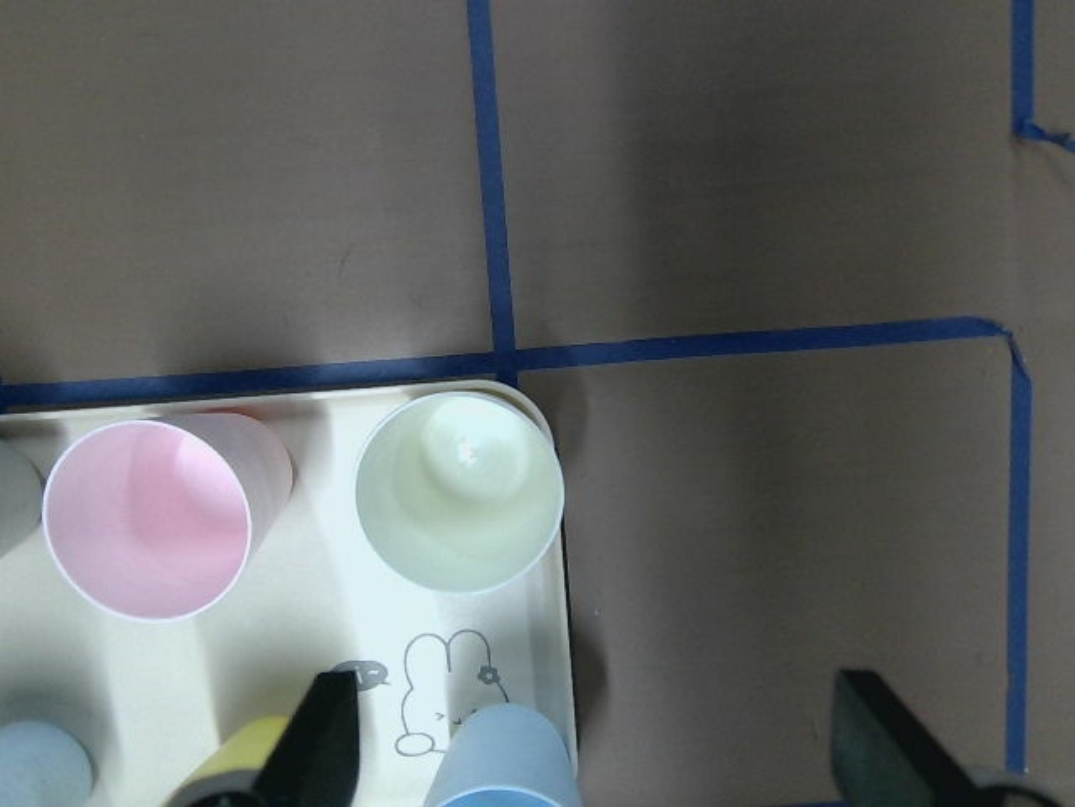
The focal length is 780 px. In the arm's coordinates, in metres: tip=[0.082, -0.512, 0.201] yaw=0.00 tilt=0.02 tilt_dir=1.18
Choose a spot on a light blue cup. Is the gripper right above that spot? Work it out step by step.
Light blue cup: at (506, 760)
Spot straight below the gripper: (567, 487)
Error right in the image ≈ -0.030 m
Error up in the image ≈ -0.103 m
Image right, in the arm's axes = (cos(yaw), sin(yaw)) = (cos(0.00), sin(0.00)) = (1.000, 0.000)
Image up, in the arm's axes = (-sin(yaw), cos(yaw)) = (0.000, 1.000)
Move = error right × image right + error up × image up = -0.030 × (1.000, 0.000) + (-0.103) × (0.000, 1.000) = (-0.030, -0.103) m
New position = tip + move = (0.082, -0.512) + (-0.030, -0.103) = (0.052, -0.615) m
Length of the move = √((-0.030)² + (-0.103)²) = 0.107 m
Lined up (within 0.02 m)? 0.107 ≥ 0.02, so no
